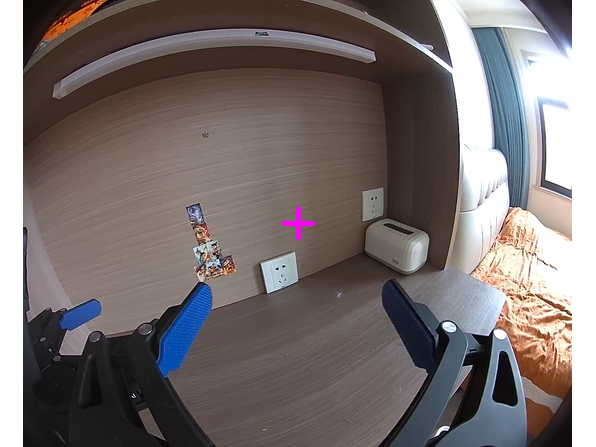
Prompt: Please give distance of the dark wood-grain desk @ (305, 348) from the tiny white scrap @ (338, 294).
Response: 16cm

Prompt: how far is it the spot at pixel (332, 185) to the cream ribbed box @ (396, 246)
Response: 22cm

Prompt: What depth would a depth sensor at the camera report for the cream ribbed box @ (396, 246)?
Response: 48cm

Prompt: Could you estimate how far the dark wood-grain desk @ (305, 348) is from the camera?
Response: 33cm

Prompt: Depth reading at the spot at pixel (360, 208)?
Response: 56cm

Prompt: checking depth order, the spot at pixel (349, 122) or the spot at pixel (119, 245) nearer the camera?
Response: The spot at pixel (119, 245)

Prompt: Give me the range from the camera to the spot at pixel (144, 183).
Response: 30cm

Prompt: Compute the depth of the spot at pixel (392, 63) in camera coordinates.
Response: 30cm

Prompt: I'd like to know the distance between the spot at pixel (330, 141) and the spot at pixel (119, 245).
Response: 51cm

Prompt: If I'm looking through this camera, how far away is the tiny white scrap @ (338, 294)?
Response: 46cm

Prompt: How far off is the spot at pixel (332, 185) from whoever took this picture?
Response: 49cm

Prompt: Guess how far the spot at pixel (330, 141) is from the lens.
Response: 46cm

